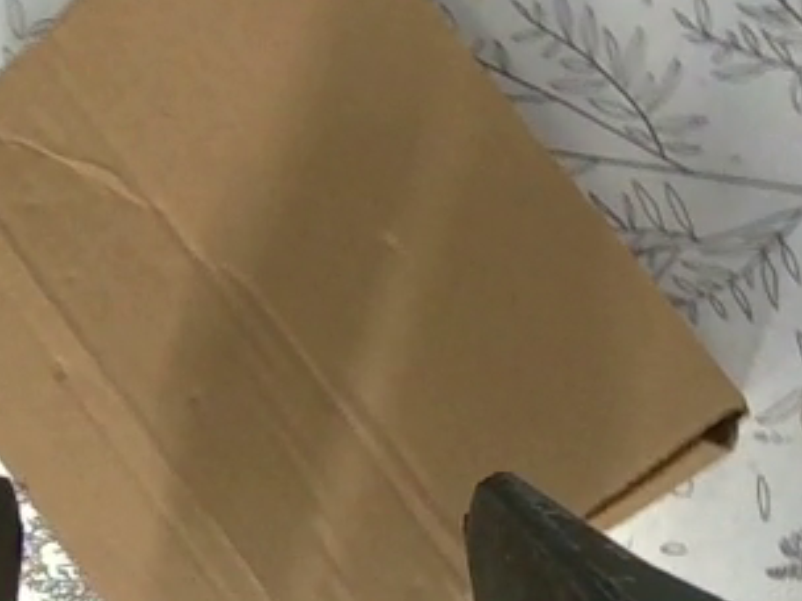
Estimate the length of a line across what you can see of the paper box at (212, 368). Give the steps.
True span ≈ 10.7 cm
Endpoints: (41, 504), (523, 123)
Span in the image = sqrt((523 - 41)^2 + (504 - 123)^2) = 614 px
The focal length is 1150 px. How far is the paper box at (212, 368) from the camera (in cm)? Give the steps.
Depth = focal length * true span / span in the image = 1150 * 10.7 / 614 = 20.0 cm
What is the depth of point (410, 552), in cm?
19.2
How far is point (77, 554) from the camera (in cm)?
20.5
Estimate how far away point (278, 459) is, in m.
0.20
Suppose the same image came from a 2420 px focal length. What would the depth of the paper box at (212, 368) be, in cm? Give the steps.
Depth = focal length * true span / span in the image = 2420 * 10.7 / 614 = 42.2 cm
